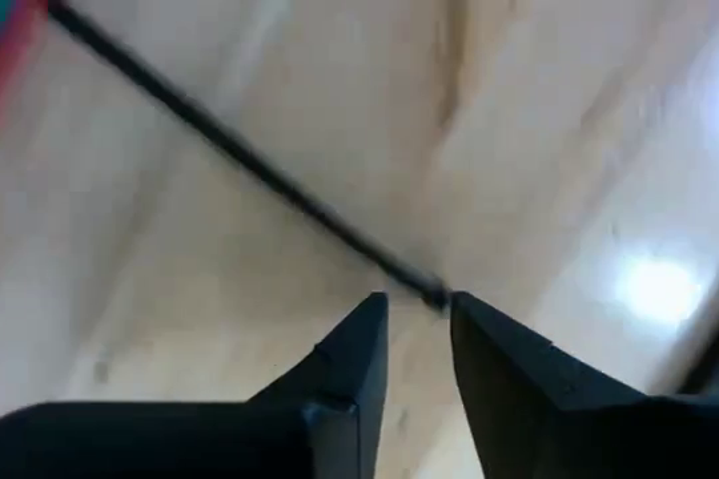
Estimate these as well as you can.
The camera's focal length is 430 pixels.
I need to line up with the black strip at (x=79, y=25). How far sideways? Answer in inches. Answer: 2.6 inches to the left
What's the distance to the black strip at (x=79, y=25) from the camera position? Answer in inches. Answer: roughly 3.1 inches
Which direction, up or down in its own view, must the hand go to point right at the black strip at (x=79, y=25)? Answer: up
